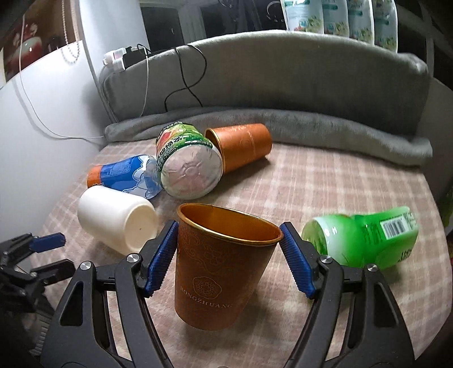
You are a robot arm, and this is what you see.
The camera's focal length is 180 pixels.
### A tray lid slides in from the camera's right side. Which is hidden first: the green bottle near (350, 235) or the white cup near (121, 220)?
The green bottle.

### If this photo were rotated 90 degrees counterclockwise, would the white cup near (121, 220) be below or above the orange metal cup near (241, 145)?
Below.

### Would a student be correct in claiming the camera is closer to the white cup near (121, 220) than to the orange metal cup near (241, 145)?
Yes.

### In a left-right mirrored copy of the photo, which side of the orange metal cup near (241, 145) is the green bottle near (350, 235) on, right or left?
Left.

